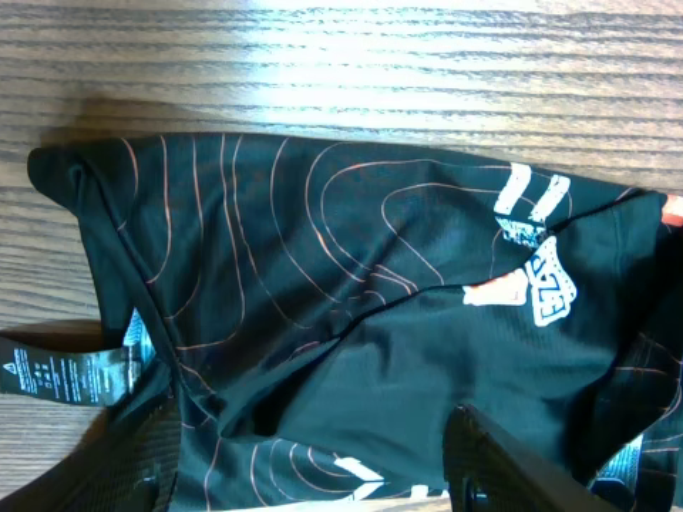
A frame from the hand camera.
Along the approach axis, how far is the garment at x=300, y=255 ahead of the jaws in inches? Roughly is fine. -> Roughly 3 in.
